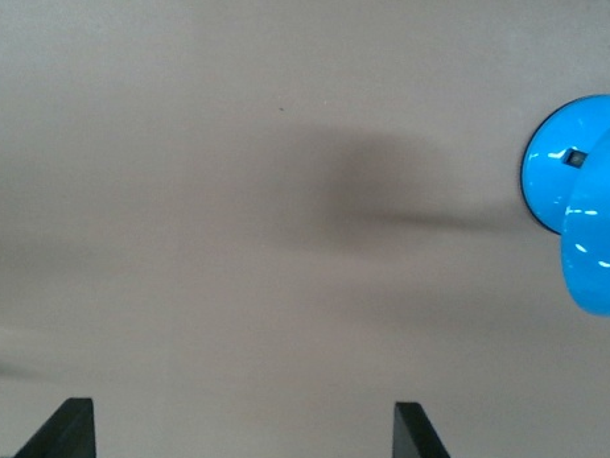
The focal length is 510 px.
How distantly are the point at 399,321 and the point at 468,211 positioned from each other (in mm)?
135

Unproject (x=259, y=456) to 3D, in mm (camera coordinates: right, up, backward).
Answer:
(-53, -261, -585)

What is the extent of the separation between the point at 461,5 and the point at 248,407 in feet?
1.521

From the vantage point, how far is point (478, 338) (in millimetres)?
558

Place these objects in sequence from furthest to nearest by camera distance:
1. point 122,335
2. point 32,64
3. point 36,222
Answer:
point 122,335 → point 36,222 → point 32,64

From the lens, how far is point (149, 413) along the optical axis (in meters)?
0.565

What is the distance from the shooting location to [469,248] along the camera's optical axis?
53.2cm

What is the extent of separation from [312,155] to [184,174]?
127 mm

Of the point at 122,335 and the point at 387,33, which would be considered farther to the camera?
the point at 122,335

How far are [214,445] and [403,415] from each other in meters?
0.498

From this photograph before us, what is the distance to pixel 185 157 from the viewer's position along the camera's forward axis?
495 mm

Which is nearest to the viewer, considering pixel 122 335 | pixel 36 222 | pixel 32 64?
pixel 32 64

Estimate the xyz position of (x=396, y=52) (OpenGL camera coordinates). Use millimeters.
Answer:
(85, 165, -479)

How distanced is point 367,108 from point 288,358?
27.4cm

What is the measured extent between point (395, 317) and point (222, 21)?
343 mm

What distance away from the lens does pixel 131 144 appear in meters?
0.489

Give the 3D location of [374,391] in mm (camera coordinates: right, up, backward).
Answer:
(76, -180, -569)

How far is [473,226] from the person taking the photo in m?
0.526

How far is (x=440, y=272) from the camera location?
53.7cm

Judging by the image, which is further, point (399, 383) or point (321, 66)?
point (399, 383)

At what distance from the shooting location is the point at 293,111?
1.604ft

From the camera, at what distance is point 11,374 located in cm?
54.5
